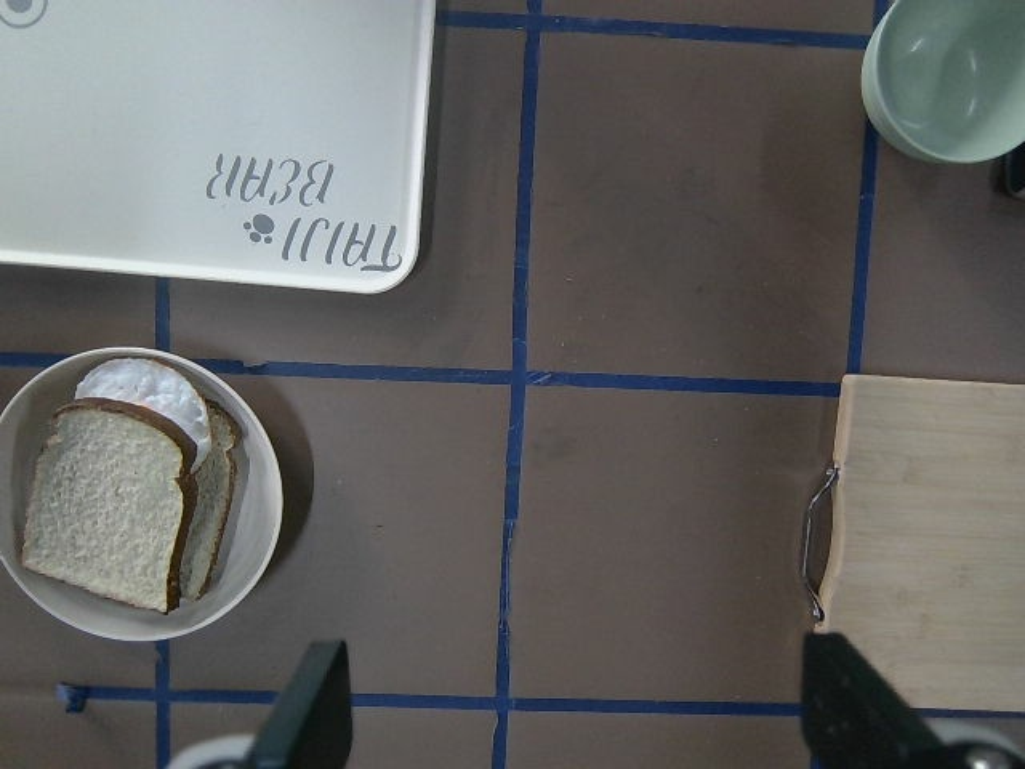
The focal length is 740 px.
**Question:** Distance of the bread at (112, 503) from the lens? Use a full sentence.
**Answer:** From the viewpoint of this photo, the bread at (112, 503) is 47.8 centimeters away.

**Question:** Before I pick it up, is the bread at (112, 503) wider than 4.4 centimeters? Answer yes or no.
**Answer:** yes

